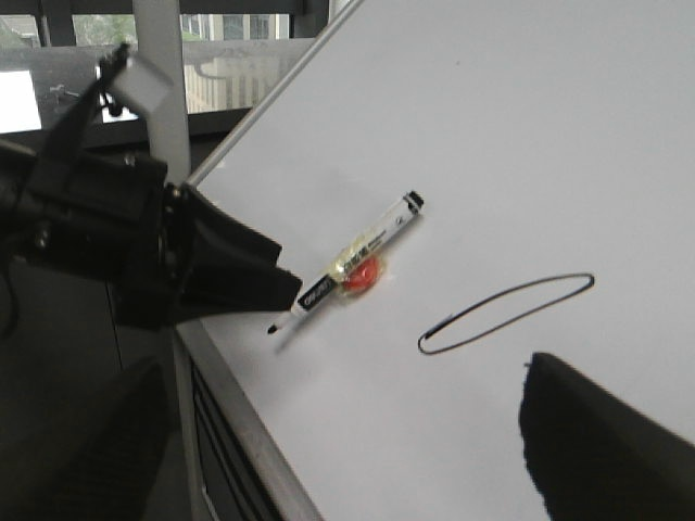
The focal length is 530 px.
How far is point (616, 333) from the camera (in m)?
0.266
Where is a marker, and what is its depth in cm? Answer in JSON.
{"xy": [408, 205], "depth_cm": 35.4}
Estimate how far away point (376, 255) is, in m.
0.370
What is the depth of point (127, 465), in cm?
9.3
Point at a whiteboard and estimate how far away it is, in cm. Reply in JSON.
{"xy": [536, 118], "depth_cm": 36.0}
